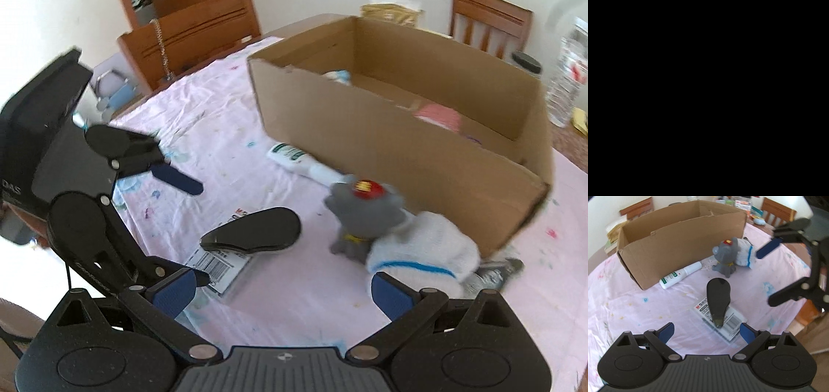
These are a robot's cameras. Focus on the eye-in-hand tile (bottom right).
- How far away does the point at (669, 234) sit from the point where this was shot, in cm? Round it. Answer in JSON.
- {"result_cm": 15}
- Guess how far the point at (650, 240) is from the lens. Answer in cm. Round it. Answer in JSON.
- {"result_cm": 14}
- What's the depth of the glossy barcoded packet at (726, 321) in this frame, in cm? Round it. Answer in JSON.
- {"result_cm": 17}
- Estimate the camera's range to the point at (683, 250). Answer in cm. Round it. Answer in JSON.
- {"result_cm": 20}
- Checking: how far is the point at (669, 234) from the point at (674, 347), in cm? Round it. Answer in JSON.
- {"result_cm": 18}
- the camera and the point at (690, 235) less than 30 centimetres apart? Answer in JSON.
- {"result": true}
